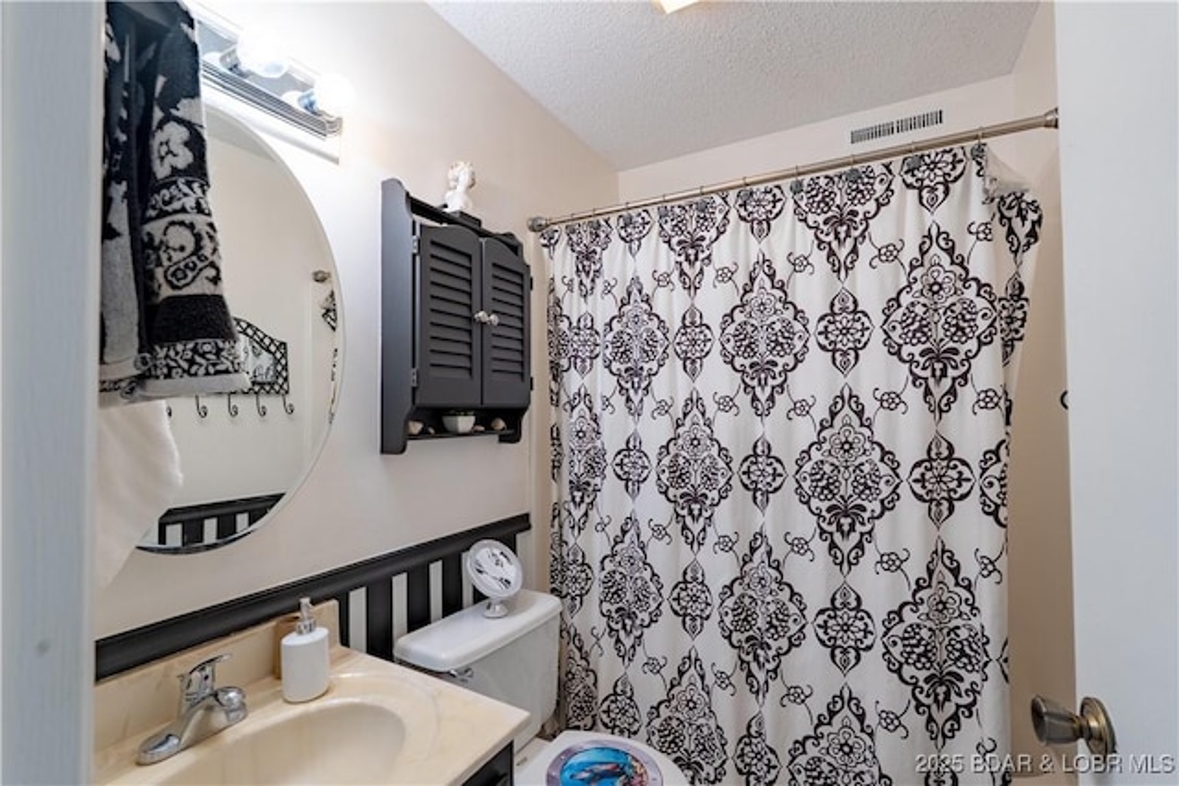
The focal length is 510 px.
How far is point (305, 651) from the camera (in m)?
0.91
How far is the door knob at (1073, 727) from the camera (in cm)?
55.7
